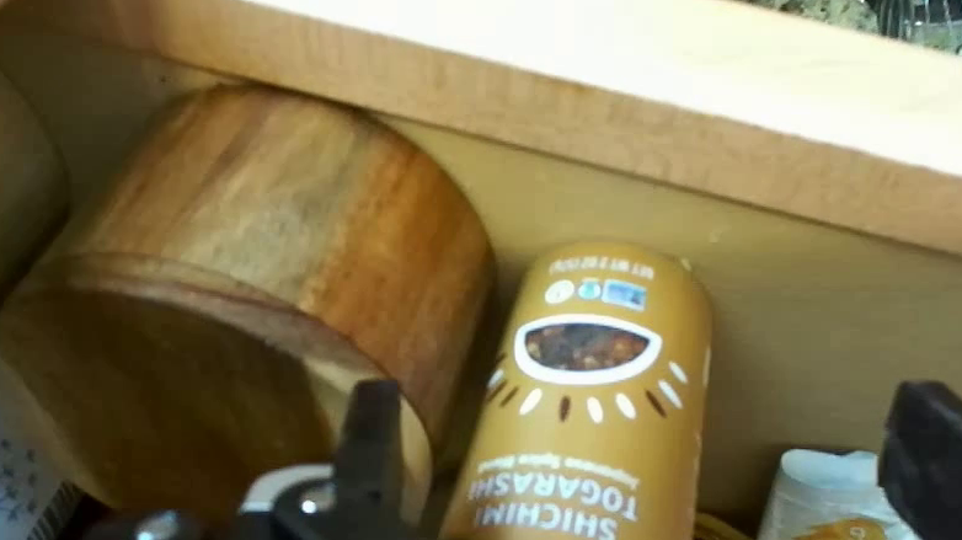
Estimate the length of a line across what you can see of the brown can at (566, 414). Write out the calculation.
Actual size ~ 4.4 cm
Edges: (487, 388), (700, 458)
Size in pixels = sqrt((700 - 487)**2 + (458 - 388)**2) = 224 px
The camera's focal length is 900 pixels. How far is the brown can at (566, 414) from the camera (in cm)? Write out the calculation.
Distance = focal length * actual size / size in pixels = 900 * 4.4 / 224 = 17.7 cm
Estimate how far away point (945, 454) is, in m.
0.143
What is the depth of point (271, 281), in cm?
15.6
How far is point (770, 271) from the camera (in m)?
0.195
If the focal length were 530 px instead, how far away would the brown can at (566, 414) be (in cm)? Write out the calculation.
Distance = focal length * actual size / size in pixels = 530 * 4.4 / 224 = 10.4 cm
